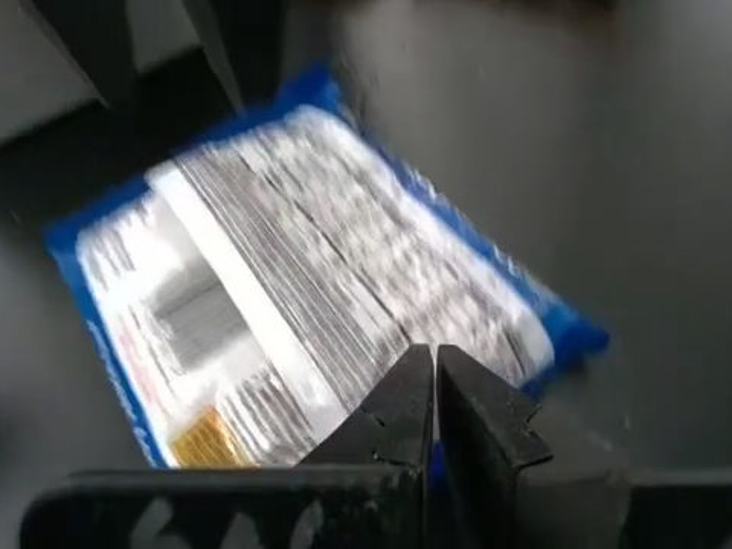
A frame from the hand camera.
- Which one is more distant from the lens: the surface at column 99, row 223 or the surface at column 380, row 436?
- the surface at column 99, row 223
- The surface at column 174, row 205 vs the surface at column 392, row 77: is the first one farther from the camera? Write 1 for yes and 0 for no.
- 0
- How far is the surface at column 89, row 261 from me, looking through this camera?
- roughly 0.152 metres
